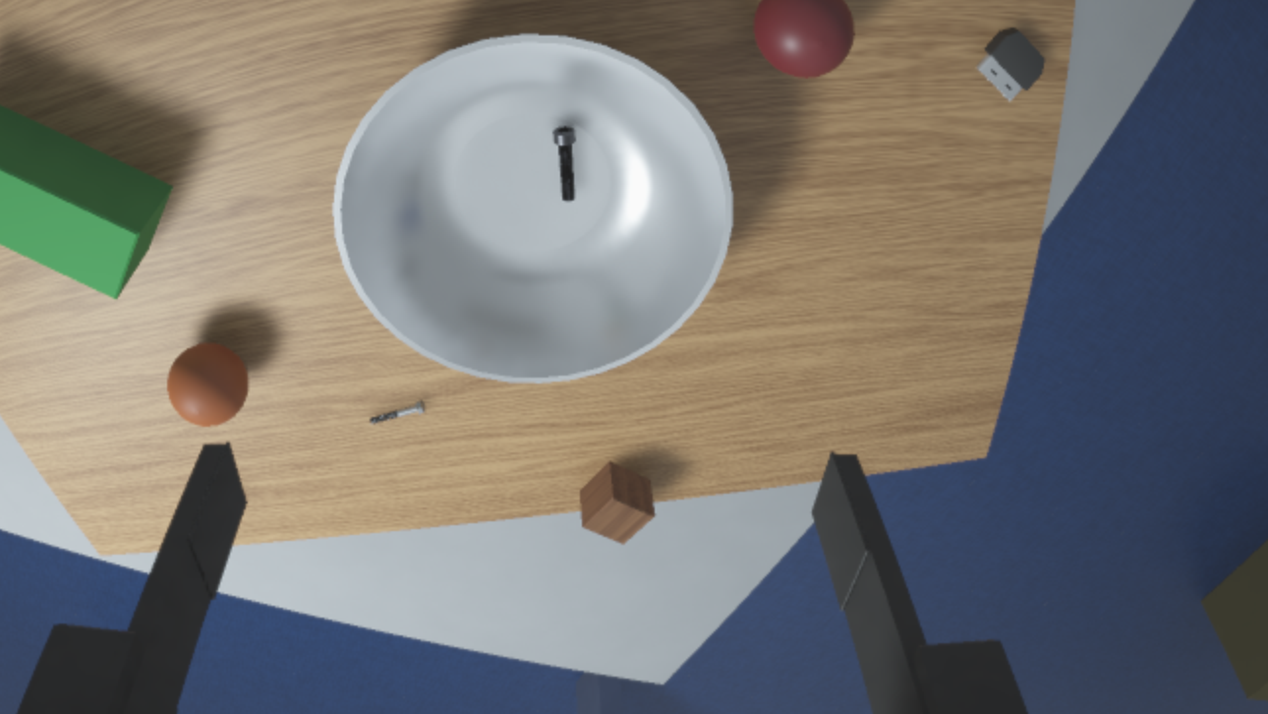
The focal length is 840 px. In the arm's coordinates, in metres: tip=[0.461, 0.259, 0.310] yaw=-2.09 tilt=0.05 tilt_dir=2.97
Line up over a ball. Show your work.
Ball: pixel (805, 28)
Where the gripper would land: (525, 71)
Gap right in the picture ~ 0.101 m
Gap up in the picture ~ 0.031 m
Picture right, in the arm's axes = (cos(yaw), sin(yaw)) = (cos(-2.09), sin(-2.09)) = (-0.496, -0.868)
Picture up, in the arm's axes = (-sin(yaw), cos(yaw)) = (0.868, -0.496)
Move = gap right * picture right + gap up * picture up = 0.101 * (-0.496, -0.868) + 0.031 * (0.868, -0.496) = (-0.023, -0.103) m
Target = tip + move = (0.461, 0.259) + (-0.023, -0.103) = (0.438, 0.156) m
Distance to move = sqrt((-0.023)**2 + (-0.103)**2) = 0.106 m
Lined up before the move (within 0.02 m)? 0.106 >= 0.02, so no
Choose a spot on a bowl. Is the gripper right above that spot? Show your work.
Bowl: pixel (502, 225)
Where the gripper would land: (525, 71)
Gap right in the picture ~ -0.011 m
Gap up in the picture ~ -0.076 m
Picture right, in the arm's axes = (cos(yaw), sin(yaw)) = (cos(-2.09), sin(-2.09)) = (-0.496, -0.868)
Picture up, in the arm's axes = (-sin(yaw), cos(yaw)) = (0.868, -0.496)
Move = gap right * picture right + gap up * picture up = -0.011 * (-0.496, -0.868) + (-0.076) * (0.868, -0.496) = (-0.061, 0.047) m
Target = tip + move = (0.461, 0.259) + (-0.061, 0.047) = (0.400, 0.306) m
Distance to move = sqrt((-0.061)**2 + 0.047**2) = 0.077 m
Lined up (within 0.02 m)? 0.077 >= 0.02, so no
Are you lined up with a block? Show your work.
Block: pixel (44, 195)
Where the gripper would land: (525, 71)
Gap right in the picture ~ -0.204 m
Gap up in the picture ~ -0.029 m
Picture right, in the arm's axes = (cos(yaw), sin(yaw)) = (cos(-2.09), sin(-2.09)) = (-0.496, -0.868)
Picture up, in the arm's axes = (-sin(yaw), cos(yaw)) = (0.868, -0.496)
Move = gap right * picture right + gap up * picture up = -0.204 * (-0.496, -0.868) + (-0.029) * (0.868, -0.496) = (0.076, 0.191) m
Target = tip + move = (0.461, 0.259) + (0.076, 0.191) = (0.537, 0.450) m
Distance to move = sqrt(0.076**2 + 0.191**2) = 0.206 m
Lined up (within 0.02 m)? 0.206 >= 0.02, so no
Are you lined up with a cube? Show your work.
Cube: pixel (616, 502)
Where the gripper would land: (525, 71)
Gap right in the picture ~ 0.050 m
Gap up in the picture ~ -0.231 m
Picture right, in the arm's axes = (cos(yaw), sin(yaw)) = (cos(-2.09), sin(-2.09)) = (-0.496, -0.868)
Picture up, in the arm's axes = (-sin(yaw), cos(yaw)) = (0.868, -0.496)
Move = gap right * picture right + gap up * picture up = 0.050 * (-0.496, -0.868) + (-0.231) * (0.868, -0.496) = (-0.225, 0.071) m
Target = tip + move = (0.461, 0.259) + (-0.225, 0.071) = (0.236, 0.330) m
Distance to move = sqrt((-0.225)**2 + 0.071**2) = 0.236 m
Lined up (within 0.02 m)? 0.236 >= 0.02, so no
